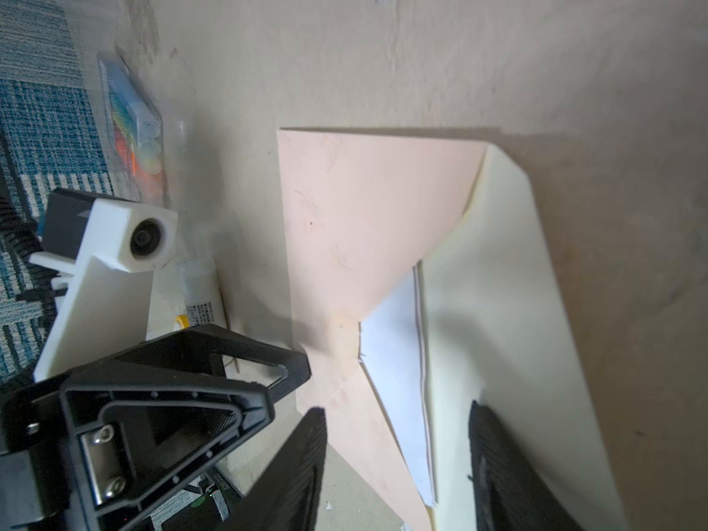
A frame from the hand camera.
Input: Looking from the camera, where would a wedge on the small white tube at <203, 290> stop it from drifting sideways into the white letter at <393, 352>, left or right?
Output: right
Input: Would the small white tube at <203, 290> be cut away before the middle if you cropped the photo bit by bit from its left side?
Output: yes
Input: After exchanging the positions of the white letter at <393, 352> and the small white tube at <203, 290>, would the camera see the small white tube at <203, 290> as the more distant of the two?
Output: no
